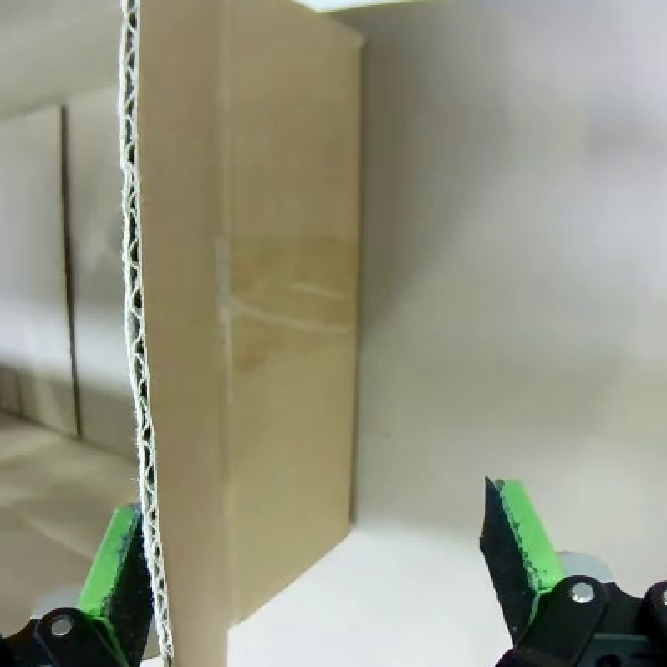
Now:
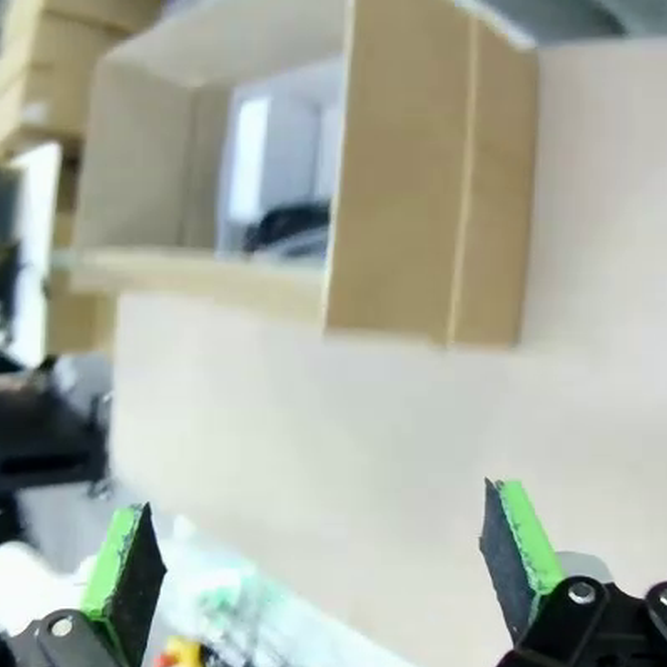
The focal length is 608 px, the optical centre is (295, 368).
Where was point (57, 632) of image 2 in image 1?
on the gripper
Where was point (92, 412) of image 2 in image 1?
out of view
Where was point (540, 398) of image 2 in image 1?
[396, 599]
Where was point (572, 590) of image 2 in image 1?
on the gripper
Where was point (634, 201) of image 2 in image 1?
[549, 316]
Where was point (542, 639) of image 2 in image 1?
on the gripper
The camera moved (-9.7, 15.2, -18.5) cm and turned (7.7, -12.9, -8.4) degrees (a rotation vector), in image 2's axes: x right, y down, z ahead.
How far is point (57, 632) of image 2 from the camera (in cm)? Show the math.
Match in image 1: it moves with the camera, so can't triangulate
Depth ≈ 9.4 cm
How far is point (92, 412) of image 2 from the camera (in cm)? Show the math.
Match in image 1: out of view, so can't triangulate
Depth ≈ 295.6 cm
